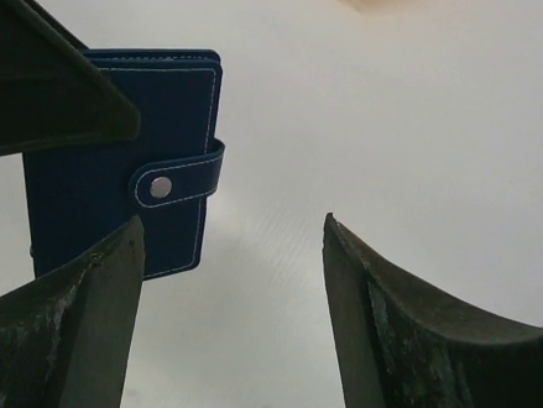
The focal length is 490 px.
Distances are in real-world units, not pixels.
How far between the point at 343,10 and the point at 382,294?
0.452m

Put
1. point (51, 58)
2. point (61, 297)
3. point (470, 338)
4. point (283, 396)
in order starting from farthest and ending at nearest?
point (283, 396) → point (51, 58) → point (61, 297) → point (470, 338)

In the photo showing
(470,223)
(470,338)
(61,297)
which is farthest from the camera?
(470,223)

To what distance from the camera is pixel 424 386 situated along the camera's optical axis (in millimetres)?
67

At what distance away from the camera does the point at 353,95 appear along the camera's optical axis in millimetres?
468

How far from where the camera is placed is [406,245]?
1.452 feet

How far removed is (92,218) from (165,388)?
25.6 cm

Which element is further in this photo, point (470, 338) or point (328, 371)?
point (328, 371)

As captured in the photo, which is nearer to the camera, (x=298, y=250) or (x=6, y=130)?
(x=6, y=130)

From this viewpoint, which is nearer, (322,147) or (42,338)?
(42,338)

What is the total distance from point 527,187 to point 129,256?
43.4 cm

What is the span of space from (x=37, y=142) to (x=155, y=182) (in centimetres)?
5.1

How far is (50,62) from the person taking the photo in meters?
0.149

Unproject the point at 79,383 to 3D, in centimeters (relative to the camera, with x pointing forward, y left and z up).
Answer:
(9.4, 3.7, -3.5)

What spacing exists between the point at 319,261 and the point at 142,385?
0.592ft

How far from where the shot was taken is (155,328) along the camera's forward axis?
1.357 feet

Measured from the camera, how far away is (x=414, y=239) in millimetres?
444

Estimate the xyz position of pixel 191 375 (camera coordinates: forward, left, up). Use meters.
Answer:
(0.409, 0.067, -0.141)

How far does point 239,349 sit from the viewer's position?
0.415 meters

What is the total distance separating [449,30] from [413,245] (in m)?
0.226

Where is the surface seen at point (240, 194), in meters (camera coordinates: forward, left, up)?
(0.441, 0.028, 0.009)

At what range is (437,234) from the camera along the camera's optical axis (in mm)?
446

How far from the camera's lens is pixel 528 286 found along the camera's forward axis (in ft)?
1.455
